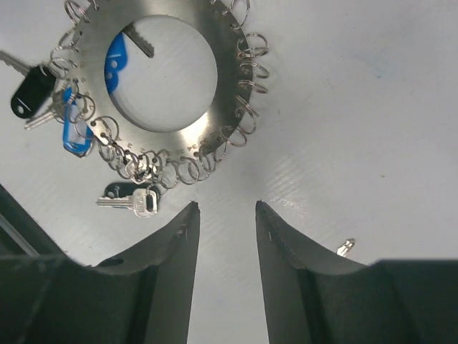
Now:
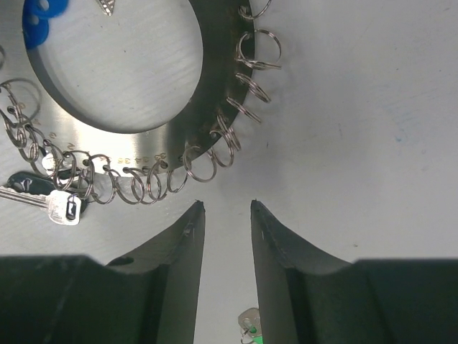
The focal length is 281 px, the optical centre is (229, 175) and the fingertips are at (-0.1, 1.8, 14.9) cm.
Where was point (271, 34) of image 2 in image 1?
[255, 34]
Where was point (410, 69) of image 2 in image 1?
[364, 24]
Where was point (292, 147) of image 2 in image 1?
[297, 107]
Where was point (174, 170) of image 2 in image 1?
[217, 148]
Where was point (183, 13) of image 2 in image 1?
[197, 41]
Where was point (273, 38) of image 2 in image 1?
[258, 36]
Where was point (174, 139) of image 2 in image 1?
[210, 125]
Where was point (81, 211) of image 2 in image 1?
[157, 202]
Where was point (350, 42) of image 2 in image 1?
[312, 21]
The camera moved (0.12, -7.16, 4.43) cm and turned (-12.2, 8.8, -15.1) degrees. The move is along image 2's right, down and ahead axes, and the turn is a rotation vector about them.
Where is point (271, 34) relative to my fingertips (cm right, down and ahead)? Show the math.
Match in image 1: (255, 34)
Lens distortion: small
Corrected for the turn = (255, 34) rotated by (12.2, -8.8, 15.1) degrees = (262, -40)
Shift in y = -40 - 34 = -74 px
Pixels from centre = -40 - 175 = -215 px
Depth = (focal length * move down - pixels from centre * move ahead) / shift = (281 * (-7.16) - (-215) * 4.43) / (-74) = (-2011.96 - (-952.45)) / (-74) = -1059.51 / (-74) = 14.3 cm
Right of the camera = (x - centre x) * depth / focal length = (271 - 229) * 14.3 / 281 = 2.1 cm
Down from the camera = (y - centre y) * depth / focal length = (34 - 175) * 14.3 / 281 = -7.2 cm
Offset = (right, down, depth) - fingertips = (2.1, -7.2, 14.3) - (-0.1, 1.8, 14.9) = (2.2, -9.0, -0.6) cm
Is that point where the fingertips would close? no
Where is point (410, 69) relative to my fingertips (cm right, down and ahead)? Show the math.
Match in image 1: (364, 24)
Lens distortion: small
Corrected for the turn = (364, 24) rotated by (12.2, -8.8, 15.1) degrees = (372, -8)
Shift in y = -8 - 69 = -77 px
Pixels from centre = -8 - 175 = -183 px
Depth = (focal length * move down - pixels from centre * move ahead) / shift = (281 * (-7.16) - (-183) * 4.43) / (-77) = (-2011.96 - (-810.69)) / (-77) = -1201.27 / (-77) = 15.6 cm
Right of the camera ≈ 10.2 cm
Down from the camera ≈ -6.0 cm
Offset = (right, down, depth) - fingertips = (10.2, -6.0, 15.6) - (-0.1, 1.8, 14.9) = (10.3, -7.8, 0.7) cm
Is that point where the fingertips would close? no
